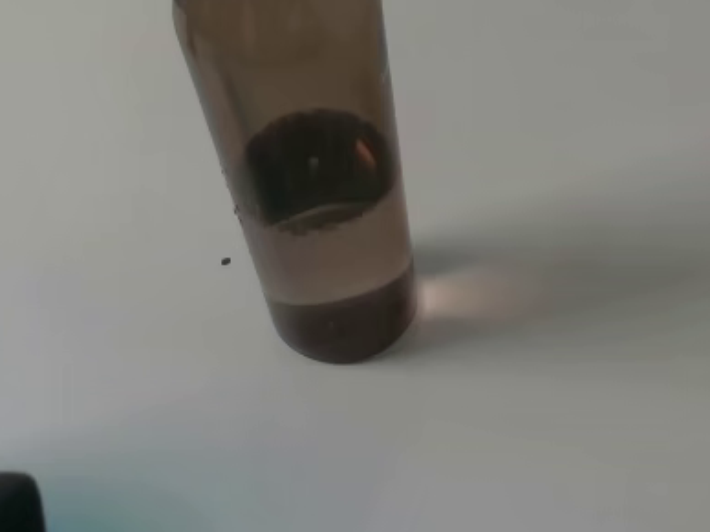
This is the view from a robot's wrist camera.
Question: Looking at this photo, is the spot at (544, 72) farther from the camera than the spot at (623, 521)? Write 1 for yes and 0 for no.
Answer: 1

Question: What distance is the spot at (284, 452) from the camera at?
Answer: Approx. 42.3 cm

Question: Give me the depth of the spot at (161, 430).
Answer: Approx. 43.5 cm

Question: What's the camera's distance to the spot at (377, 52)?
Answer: Approx. 33.5 cm

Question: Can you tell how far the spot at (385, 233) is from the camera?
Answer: Approx. 39.5 cm

